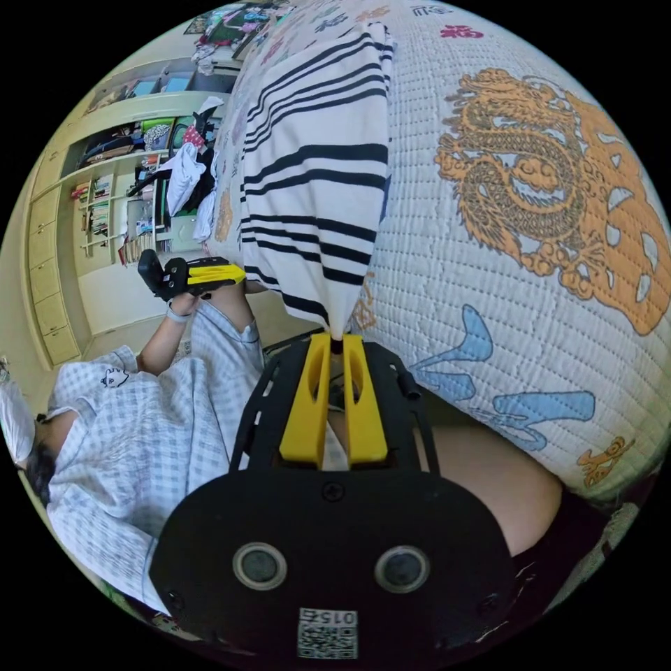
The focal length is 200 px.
[request] How far from the camera would you say pixel x=216, y=330 is, in cm?
[reply] 46.5 centimeters
[request] How far from the camera would you say pixel x=226, y=354 is, in cm?
[reply] 42.7 centimeters
[request] How far from the camera would you say pixel x=182, y=223 is, in cm?
[reply] 167.3 centimeters
[request] How far from the camera would you say pixel x=187, y=242 is, in cm?
[reply] 186.6 centimeters
[request] How far from the camera would you say pixel x=395, y=277 is, in cm?
[reply] 14.7 centimeters
